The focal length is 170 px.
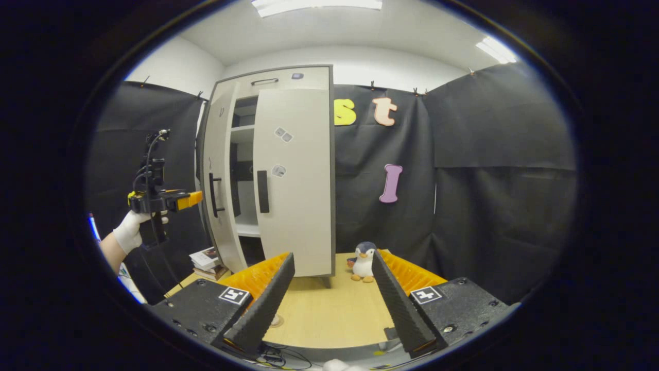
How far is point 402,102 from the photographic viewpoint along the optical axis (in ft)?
3.353

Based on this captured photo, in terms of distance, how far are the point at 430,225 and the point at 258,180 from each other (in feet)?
4.192

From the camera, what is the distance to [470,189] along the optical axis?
796 millimetres

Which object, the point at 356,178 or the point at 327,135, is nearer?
the point at 327,135

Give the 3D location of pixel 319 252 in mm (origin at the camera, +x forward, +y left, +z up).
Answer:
(599, 38, -278)

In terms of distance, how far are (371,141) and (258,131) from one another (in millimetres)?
801

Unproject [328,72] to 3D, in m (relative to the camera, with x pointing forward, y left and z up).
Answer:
(0.494, 0.006, 0.516)

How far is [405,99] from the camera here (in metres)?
1.016

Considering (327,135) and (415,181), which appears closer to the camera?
(327,135)

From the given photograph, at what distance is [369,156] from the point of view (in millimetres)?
1086

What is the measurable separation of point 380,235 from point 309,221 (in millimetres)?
781

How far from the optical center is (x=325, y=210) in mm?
570

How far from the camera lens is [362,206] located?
1126 mm

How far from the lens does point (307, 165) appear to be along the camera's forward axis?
53.5cm

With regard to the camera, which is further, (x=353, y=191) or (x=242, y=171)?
(x=353, y=191)

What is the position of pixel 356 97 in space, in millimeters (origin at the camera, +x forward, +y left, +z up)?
(1025, -192, 757)

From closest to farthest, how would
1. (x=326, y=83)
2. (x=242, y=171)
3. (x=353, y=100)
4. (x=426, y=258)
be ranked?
(x=326, y=83), (x=242, y=171), (x=353, y=100), (x=426, y=258)

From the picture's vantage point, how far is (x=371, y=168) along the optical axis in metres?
1.093

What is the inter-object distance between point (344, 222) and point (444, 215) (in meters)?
0.777

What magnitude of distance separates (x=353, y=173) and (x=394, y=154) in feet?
1.107

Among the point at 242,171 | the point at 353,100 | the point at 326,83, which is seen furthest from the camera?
the point at 353,100

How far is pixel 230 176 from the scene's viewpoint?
0.720m

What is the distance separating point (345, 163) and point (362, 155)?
0.132 metres
